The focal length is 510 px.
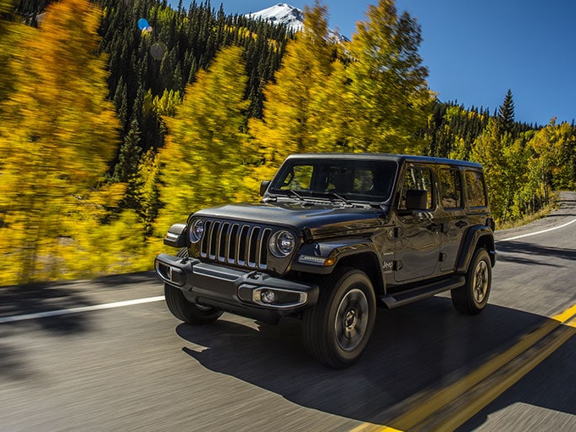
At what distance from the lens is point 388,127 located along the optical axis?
56.9 feet

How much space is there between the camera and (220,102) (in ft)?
54.5

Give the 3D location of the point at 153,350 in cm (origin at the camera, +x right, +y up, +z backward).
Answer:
(-116, -116, -438)

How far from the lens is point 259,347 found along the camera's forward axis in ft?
15.4

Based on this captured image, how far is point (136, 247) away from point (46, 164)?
3770 mm

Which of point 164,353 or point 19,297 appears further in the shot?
point 19,297

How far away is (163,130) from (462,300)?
39.6 feet

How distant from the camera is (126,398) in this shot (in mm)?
3457

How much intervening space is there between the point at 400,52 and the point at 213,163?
784 cm

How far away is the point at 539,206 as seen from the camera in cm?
6666

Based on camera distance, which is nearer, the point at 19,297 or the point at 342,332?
the point at 342,332

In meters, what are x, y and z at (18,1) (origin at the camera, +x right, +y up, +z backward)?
(-5.27, 4.19, -9.86)

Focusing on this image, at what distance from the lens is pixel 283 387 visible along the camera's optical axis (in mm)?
3902

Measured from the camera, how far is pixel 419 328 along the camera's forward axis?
5.92 metres

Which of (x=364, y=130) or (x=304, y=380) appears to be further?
(x=364, y=130)

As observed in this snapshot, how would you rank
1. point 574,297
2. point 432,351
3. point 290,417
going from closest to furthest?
point 290,417
point 432,351
point 574,297

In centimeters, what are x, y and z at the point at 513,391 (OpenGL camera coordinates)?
(186, -145, -422)

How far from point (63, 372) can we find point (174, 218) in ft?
40.4

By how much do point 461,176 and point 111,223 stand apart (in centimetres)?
874

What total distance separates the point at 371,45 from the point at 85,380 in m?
16.7

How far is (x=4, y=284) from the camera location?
9.50 metres

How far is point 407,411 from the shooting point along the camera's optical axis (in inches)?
145

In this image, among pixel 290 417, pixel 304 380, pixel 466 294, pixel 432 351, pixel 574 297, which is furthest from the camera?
pixel 574 297
